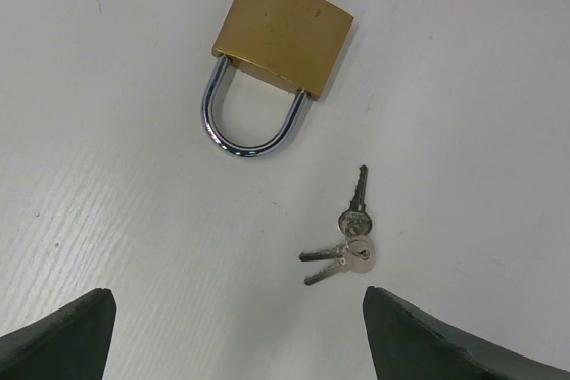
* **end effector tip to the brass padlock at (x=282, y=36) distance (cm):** 16.6
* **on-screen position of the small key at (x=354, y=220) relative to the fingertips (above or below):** above
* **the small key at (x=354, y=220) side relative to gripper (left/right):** right
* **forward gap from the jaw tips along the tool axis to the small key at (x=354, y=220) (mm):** 94
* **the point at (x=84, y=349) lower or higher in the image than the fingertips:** lower
